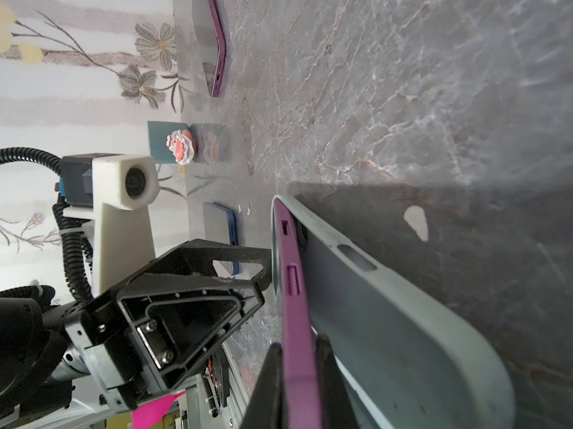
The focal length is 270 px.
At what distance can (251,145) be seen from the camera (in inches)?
9.44

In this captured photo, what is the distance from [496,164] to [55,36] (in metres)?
0.83

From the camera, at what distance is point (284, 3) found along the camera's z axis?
16.4 centimetres

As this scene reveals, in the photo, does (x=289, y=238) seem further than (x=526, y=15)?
Yes

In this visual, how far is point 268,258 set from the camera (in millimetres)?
200

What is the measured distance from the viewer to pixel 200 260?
0.22m

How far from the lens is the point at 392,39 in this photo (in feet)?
0.32

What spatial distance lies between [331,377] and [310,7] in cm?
15.8

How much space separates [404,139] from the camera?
0.320 ft

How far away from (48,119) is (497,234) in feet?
2.66

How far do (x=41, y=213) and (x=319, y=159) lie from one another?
73.8 cm

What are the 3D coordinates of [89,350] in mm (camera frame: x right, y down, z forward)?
(-112, 72, 168)

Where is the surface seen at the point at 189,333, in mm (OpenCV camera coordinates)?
(-63, 73, 189)

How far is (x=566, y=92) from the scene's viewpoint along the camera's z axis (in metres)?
0.06

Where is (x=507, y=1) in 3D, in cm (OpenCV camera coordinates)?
(5.6, -5.1, 6.4)

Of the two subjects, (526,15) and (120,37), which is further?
(120,37)

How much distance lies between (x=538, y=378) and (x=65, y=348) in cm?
26.9

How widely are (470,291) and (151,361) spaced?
177 mm

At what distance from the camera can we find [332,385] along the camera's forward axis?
73 millimetres

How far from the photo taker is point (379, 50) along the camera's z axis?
4.05 inches

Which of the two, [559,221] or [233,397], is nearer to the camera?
[559,221]

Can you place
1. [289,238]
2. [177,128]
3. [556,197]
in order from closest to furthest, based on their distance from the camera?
1. [556,197]
2. [289,238]
3. [177,128]

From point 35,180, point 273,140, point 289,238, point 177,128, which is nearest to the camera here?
point 289,238
